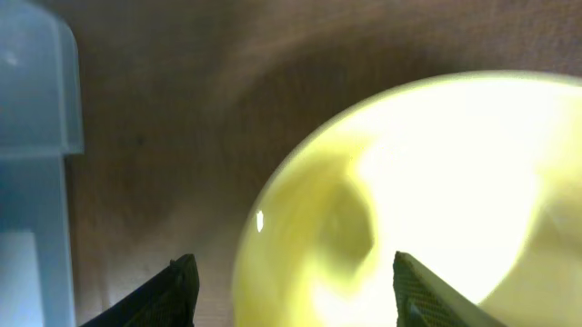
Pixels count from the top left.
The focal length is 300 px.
Move the end effector until it points at the yellow bowl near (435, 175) — how far in each direction, sideways and vertical?
Answer:
5.4 cm right, 2.1 cm up
Tell me the along-axis distance from the gripper's tips to the yellow bowl.
Answer:
2.6 cm
